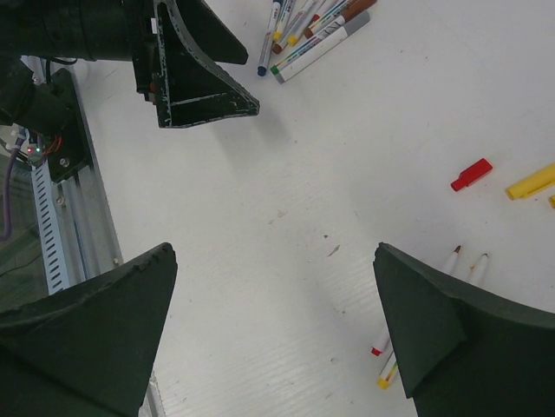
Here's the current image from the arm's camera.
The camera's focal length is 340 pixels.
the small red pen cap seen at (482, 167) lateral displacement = 17.5 cm to the right
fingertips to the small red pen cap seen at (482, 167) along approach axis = 13.0 cm
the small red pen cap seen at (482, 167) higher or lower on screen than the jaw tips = higher
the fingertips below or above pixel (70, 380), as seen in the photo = above
